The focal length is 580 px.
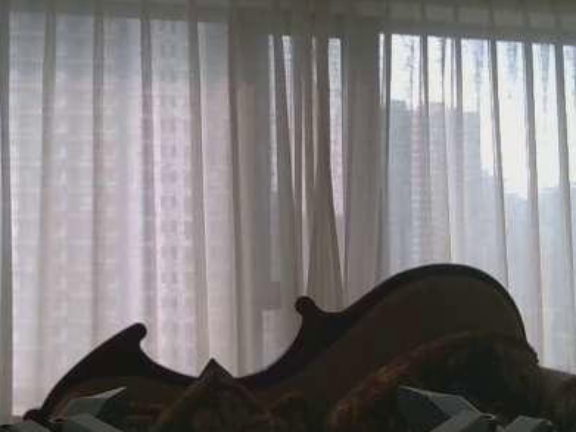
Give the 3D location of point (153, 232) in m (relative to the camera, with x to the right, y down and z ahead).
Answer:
(-0.567, 0.067, 2.410)

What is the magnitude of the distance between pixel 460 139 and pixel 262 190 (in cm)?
98.6

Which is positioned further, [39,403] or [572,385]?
[39,403]

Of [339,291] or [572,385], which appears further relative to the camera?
[339,291]

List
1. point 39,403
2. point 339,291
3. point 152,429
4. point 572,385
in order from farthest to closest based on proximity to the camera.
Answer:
point 339,291, point 39,403, point 572,385, point 152,429

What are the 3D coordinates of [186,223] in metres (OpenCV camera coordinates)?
(-0.435, 0.031, 2.448)

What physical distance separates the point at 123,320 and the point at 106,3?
1332 millimetres

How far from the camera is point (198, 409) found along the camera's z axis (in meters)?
1.49

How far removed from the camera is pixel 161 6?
8.228 feet

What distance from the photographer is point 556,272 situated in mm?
2846

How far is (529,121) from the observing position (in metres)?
2.91

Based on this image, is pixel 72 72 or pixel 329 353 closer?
pixel 329 353

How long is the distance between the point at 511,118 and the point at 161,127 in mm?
1655

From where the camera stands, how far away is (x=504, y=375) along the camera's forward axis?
1734 millimetres

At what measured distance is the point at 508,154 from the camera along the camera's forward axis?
2.87 meters

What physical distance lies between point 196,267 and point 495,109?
1604mm

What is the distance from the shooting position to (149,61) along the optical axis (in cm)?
247.3

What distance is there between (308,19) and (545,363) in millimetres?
1910

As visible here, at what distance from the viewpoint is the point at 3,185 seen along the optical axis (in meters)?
2.27

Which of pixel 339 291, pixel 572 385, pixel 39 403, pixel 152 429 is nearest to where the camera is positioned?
pixel 152 429

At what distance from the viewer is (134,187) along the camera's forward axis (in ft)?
7.90

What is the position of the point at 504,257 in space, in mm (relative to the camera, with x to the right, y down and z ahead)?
(1005, 197, 2798)

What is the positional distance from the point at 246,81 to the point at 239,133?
0.757 feet
